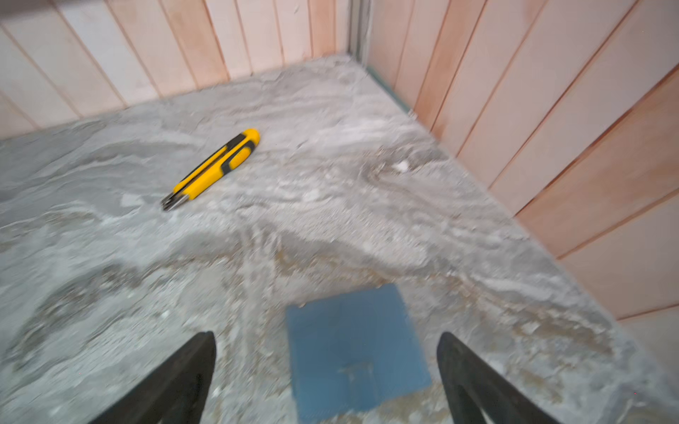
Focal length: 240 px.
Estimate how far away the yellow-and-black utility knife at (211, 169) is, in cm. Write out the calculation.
Physical size ≈ 15.6 cm
Edge pixels: (163, 209), (258, 133)
Size in pixels = √((258 − 163)² + (209 − 133)²) = 122 px
Depth = focal length × physical size / size in pixels = 240 × 15.6 / 122 = 30.7 cm
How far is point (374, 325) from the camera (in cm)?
20.3
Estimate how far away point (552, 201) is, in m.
0.24
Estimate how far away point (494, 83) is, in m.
0.28
